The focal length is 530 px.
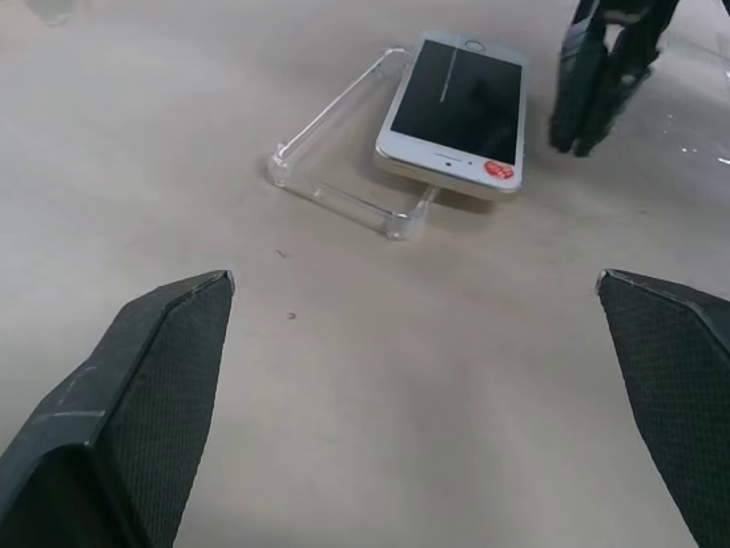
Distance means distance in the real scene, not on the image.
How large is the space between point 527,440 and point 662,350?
0.06 m

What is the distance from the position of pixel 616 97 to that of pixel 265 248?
0.15 metres

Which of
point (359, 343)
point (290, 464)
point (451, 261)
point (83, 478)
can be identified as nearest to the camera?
point (83, 478)

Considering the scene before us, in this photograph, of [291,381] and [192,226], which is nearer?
[291,381]

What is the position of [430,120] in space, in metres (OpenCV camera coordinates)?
(0.026, -0.062, 0.210)

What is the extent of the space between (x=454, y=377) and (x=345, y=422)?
33 millimetres

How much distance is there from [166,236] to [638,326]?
0.13 m

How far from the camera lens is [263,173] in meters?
0.19

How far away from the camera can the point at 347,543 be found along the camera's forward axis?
0.364 ft

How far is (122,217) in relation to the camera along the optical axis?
0.533 ft

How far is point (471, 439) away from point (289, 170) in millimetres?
114

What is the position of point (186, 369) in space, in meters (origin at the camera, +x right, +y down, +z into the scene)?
(-0.026, 0.014, 0.077)

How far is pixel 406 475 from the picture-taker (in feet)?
0.41

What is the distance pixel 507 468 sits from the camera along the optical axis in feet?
0.42

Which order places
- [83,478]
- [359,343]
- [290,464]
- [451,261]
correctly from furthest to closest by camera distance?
[451,261] → [359,343] → [290,464] → [83,478]

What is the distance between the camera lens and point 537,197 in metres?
0.21

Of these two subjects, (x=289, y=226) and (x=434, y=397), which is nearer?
(x=434, y=397)

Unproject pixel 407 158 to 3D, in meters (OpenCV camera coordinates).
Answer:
(0.016, -0.042, 0.191)

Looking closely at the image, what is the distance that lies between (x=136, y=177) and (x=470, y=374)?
0.12 m

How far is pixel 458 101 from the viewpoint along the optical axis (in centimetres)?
22.3

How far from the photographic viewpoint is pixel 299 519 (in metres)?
0.11

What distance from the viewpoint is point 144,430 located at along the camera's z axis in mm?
64
